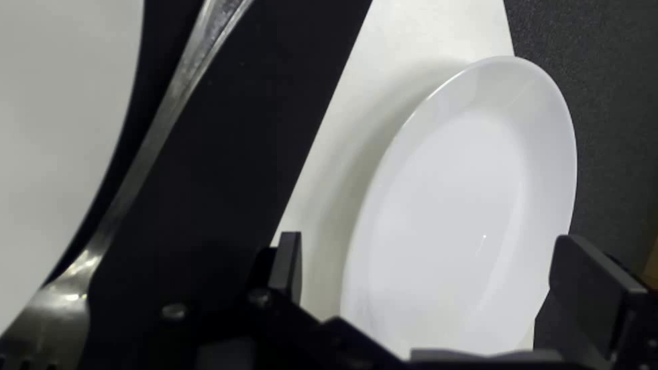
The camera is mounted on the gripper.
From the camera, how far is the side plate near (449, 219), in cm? 24.5 centimeters
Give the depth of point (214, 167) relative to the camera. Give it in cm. 15.2 centimeters
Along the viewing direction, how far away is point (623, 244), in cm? 264.9 centimeters
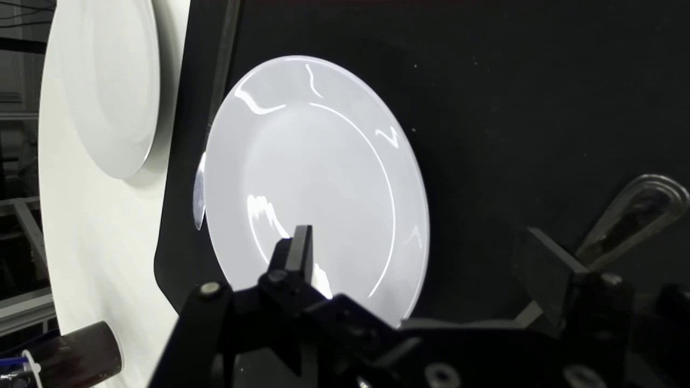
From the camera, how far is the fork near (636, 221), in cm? 13.9 centimeters
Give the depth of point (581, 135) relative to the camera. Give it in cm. 14.7 centimeters
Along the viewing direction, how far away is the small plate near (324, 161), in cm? 22.6 centimeters
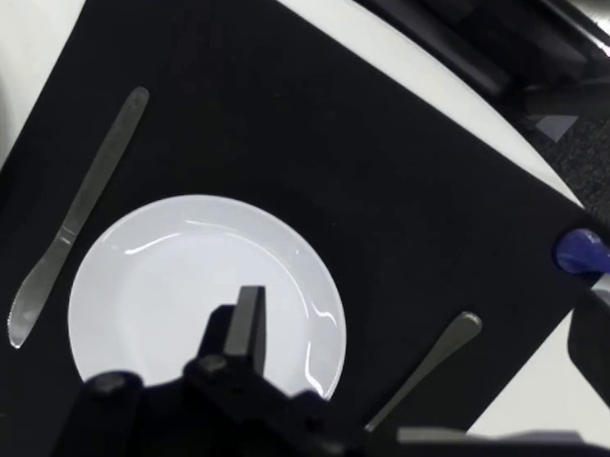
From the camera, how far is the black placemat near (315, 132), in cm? 36.2 centimeters
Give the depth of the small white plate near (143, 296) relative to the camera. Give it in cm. 39.0 centimeters
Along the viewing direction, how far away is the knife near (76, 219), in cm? 39.0 centimeters
